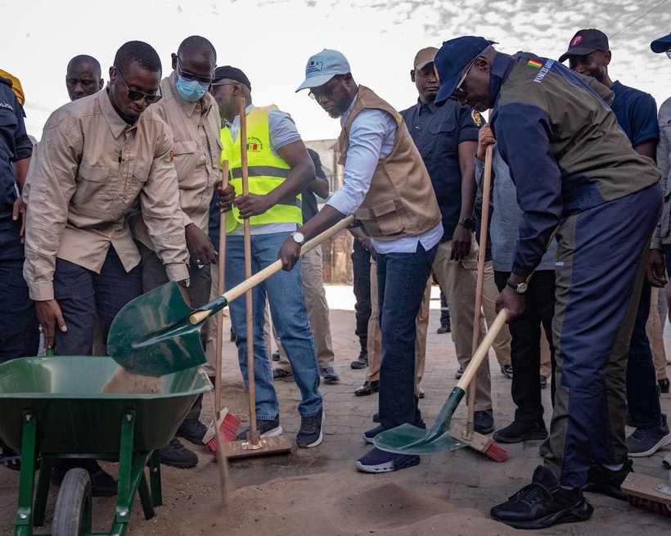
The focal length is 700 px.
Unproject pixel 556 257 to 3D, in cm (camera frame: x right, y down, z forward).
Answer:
(91, -4, 288)

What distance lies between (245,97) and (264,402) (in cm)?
183

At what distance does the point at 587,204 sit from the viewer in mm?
2744

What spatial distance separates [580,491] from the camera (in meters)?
2.81

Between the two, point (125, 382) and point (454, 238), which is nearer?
point (125, 382)

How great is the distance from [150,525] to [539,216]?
1.99 m

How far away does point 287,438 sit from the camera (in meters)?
3.81

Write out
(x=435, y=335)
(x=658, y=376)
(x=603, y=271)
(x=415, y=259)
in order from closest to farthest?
1. (x=603, y=271)
2. (x=415, y=259)
3. (x=658, y=376)
4. (x=435, y=335)

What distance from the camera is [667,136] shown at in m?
3.72

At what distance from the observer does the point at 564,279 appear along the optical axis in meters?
2.81

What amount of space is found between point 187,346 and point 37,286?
93 centimetres

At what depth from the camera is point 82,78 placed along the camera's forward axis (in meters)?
4.87

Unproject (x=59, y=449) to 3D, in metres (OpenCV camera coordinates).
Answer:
(-0.96, 0.63, 2.43)

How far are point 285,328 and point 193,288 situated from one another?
60 cm

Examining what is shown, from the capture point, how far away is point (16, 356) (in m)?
3.61

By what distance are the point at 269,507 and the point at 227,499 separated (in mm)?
189

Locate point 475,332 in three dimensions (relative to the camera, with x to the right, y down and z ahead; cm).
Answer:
(77, 36, 387)

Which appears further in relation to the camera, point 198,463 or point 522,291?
point 198,463

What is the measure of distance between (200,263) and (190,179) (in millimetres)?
476

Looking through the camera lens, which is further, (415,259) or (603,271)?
(415,259)

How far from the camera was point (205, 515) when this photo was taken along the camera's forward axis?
2.94 metres

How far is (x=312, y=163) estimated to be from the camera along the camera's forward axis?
13.5ft

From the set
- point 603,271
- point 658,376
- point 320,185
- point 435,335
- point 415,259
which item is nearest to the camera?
point 603,271
